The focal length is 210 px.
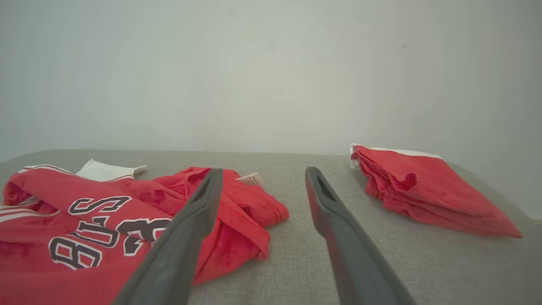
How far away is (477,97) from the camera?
0.47 meters

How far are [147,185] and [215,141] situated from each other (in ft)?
1.22

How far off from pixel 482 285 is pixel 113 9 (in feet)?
2.74

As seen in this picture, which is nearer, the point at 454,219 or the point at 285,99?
the point at 454,219

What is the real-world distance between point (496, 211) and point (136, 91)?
76.9 centimetres

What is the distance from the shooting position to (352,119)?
53.4cm

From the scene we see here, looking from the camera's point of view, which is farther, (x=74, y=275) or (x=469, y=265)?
(x=469, y=265)

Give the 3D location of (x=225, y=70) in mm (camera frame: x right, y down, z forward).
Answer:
(-118, -248, 518)

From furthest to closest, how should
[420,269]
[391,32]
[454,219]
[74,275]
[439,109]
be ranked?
[439,109] → [391,32] → [454,219] → [420,269] → [74,275]

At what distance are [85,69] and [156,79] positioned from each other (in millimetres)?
221

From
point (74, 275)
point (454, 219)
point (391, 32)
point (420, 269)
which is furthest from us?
point (391, 32)

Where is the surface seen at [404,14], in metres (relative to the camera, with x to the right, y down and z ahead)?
(0.279, -0.326, 0.421)

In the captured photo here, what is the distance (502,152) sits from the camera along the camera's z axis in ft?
1.70

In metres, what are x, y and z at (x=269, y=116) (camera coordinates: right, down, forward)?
(-0.008, -0.141, 0.558)

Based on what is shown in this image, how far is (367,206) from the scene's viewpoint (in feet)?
0.90

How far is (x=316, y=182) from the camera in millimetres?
98

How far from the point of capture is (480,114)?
486 mm

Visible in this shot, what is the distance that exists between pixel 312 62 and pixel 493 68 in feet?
1.34

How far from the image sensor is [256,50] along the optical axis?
489 mm

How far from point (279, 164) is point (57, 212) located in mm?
318

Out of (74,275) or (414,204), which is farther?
(414,204)

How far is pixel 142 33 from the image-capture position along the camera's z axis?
1.644 ft

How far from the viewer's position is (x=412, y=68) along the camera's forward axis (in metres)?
0.47
